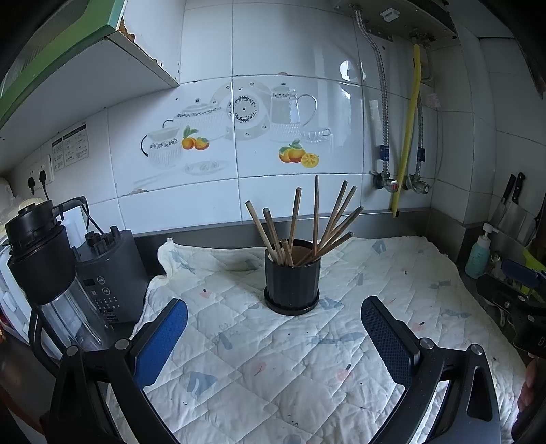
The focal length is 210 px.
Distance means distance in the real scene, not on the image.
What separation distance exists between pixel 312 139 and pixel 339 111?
110mm

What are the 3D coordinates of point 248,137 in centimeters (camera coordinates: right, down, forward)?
(-5.8, -22.8, 44.0)

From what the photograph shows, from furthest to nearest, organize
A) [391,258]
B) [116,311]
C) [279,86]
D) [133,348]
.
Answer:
[391,258] > [279,86] > [116,311] > [133,348]

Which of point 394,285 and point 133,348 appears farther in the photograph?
point 394,285

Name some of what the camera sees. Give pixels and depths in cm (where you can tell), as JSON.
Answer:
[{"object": "quilted cloth", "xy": [307, 358], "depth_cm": 28.9}, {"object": "tiled wall", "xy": [273, 51]}]

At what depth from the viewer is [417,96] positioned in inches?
13.88

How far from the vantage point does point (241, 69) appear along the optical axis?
0.363m

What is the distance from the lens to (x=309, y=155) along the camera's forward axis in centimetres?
48.0

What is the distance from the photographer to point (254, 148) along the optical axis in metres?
0.453

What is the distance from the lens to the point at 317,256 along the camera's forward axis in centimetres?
35.2

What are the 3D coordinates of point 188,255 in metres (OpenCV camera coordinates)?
(-0.212, 0.045, 0.495)

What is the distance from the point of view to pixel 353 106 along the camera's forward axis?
0.437 meters

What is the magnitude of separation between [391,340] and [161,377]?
1.101ft

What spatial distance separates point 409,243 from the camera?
21.83 inches

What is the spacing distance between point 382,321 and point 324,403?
228mm

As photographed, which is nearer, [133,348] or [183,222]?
[133,348]

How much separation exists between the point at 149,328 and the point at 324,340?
1.027ft

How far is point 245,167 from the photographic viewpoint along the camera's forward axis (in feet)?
1.538
